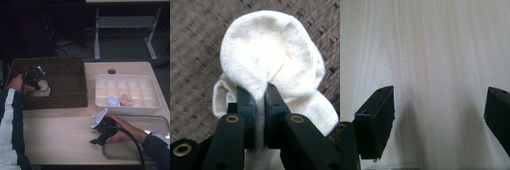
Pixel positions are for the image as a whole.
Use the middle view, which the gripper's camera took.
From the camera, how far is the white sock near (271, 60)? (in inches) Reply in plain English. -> The white sock near (271, 60) appears at a camera distance of 4.4 in.
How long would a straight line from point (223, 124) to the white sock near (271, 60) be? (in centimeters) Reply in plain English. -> Measured point to point, point (223, 124) and the white sock near (271, 60) are 6.1 cm apart.
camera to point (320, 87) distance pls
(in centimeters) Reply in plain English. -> The distance from the camera to point (320, 87) is 13.6 cm.
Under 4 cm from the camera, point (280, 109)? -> No
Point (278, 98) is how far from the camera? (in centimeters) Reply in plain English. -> The camera sees point (278, 98) at a depth of 8.7 cm.
